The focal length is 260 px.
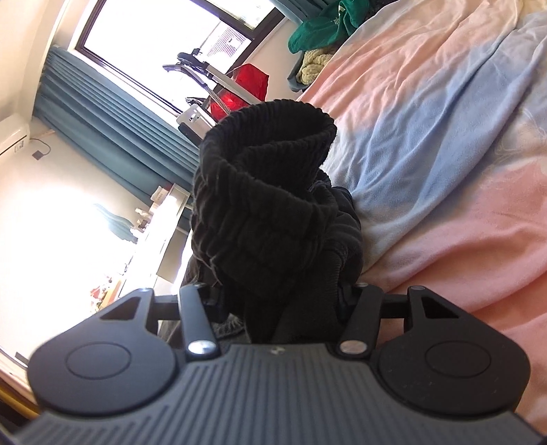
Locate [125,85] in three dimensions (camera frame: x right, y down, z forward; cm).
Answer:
(-112.2, -100.6, 151.4)

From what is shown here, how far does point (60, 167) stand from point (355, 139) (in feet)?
7.40

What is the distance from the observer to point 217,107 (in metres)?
1.30

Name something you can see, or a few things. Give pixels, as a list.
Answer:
- red garment (247, 87)

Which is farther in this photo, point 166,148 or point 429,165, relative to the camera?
point 166,148

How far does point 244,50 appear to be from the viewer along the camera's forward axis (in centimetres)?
150.7

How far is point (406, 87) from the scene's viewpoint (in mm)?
287

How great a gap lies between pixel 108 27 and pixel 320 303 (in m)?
2.46

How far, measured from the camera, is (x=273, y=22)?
134.5 centimetres

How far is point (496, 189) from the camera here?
0.13 metres

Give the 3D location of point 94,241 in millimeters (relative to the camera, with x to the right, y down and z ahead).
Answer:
(-1239, 148, 1476)

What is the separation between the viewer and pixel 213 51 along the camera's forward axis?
1565mm

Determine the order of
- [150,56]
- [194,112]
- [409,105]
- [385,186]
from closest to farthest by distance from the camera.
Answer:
[385,186] → [409,105] → [194,112] → [150,56]

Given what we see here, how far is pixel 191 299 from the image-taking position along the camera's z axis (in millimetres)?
86

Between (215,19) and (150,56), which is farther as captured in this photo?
(150,56)

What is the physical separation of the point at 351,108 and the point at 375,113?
0.243 ft

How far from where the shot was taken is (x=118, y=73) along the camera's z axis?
5.129 ft

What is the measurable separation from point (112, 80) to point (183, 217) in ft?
4.22
